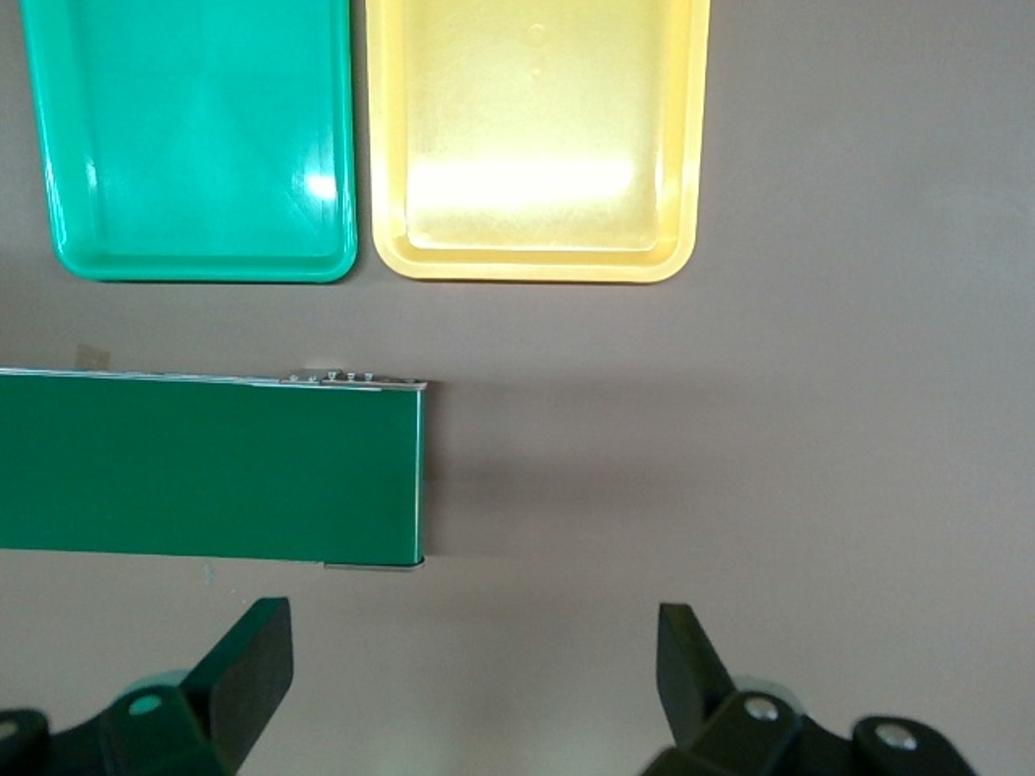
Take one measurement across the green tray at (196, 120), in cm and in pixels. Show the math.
Real size: about 24.9 cm
Opposite edges: (41, 140), (351, 140)
Size in the image = 351 - 41 = 310 px
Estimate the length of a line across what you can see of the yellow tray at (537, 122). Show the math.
Real size: about 26.3 cm
Opposite edges: (372, 141), (699, 141)
Size in the image = 699 - 372 = 327 px
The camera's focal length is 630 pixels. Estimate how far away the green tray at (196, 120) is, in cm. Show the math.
Depth = focal length * real size / size in the image = 630 * 24.9 / 310 = 50.6 cm
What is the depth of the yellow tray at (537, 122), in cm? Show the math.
Depth = focal length * real size / size in the image = 630 * 26.3 / 327 = 50.7 cm
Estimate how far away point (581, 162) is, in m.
0.524
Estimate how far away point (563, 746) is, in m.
0.628
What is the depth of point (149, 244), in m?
0.536
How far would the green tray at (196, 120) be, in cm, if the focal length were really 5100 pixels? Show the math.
Depth = focal length * real size / size in the image = 5100 * 24.9 / 310 = 409.6 cm
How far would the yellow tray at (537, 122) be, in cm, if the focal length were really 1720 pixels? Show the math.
Depth = focal length * real size / size in the image = 1720 * 26.3 / 327 = 138.3 cm
